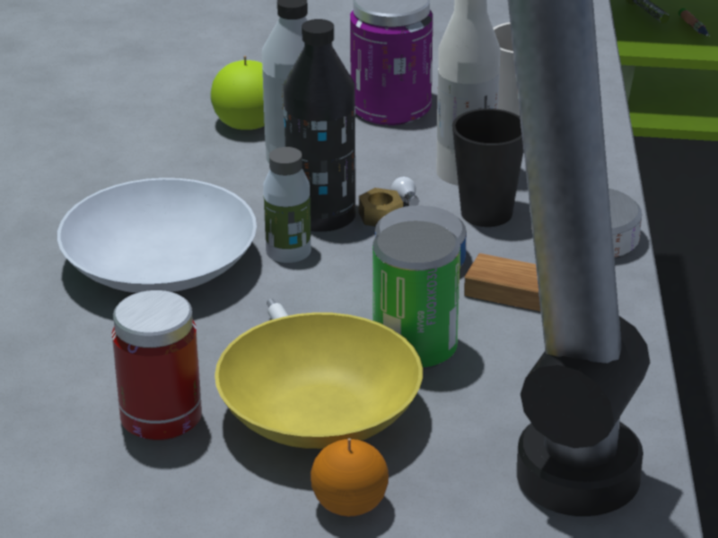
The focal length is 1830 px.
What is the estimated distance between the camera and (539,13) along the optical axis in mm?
1218

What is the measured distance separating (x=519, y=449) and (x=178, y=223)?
479 mm

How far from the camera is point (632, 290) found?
167.1 cm

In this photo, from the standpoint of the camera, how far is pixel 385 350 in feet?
5.071

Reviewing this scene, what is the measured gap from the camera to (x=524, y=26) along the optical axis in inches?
48.42

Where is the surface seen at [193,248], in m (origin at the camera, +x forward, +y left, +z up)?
(1.726, 0.157, 0.019)

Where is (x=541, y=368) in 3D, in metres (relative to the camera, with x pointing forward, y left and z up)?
(1.356, -0.136, -0.074)

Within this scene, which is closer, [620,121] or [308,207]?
[308,207]

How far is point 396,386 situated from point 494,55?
39.9cm

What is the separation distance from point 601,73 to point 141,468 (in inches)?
31.95

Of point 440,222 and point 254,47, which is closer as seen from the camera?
point 440,222

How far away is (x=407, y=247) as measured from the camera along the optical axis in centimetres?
153.0

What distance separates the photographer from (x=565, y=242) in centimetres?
130.4

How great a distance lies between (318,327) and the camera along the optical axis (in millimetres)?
1566

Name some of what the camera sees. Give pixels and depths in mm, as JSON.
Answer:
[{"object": "nut", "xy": [378, 204], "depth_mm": 1786}, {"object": "bowl", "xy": [318, 378], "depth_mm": 1553}]

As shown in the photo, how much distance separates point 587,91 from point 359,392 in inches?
15.60

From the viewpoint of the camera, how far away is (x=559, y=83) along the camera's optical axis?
1.242m
